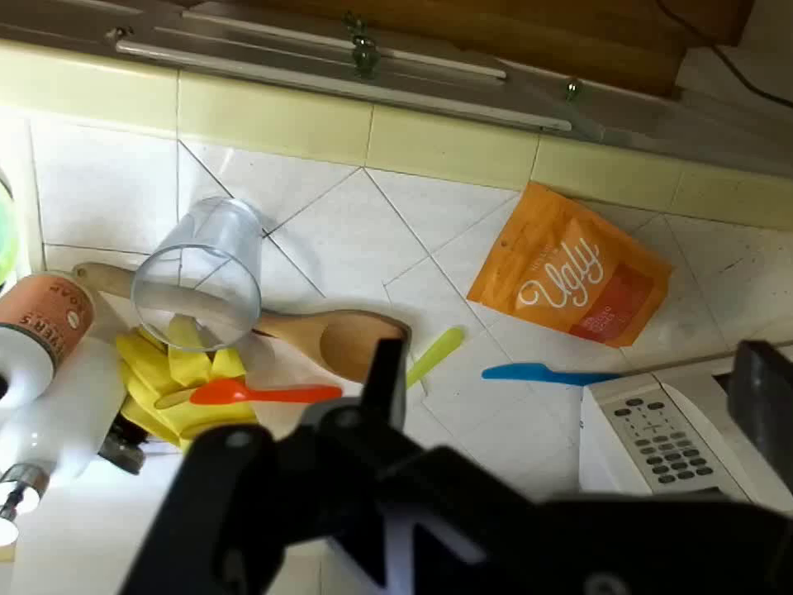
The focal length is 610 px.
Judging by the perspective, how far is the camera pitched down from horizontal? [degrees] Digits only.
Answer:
61
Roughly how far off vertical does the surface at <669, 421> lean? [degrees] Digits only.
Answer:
0
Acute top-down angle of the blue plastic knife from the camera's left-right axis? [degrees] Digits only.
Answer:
7
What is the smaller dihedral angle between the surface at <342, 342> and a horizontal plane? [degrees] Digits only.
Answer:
27
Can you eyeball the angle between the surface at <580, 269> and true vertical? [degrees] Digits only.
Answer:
62
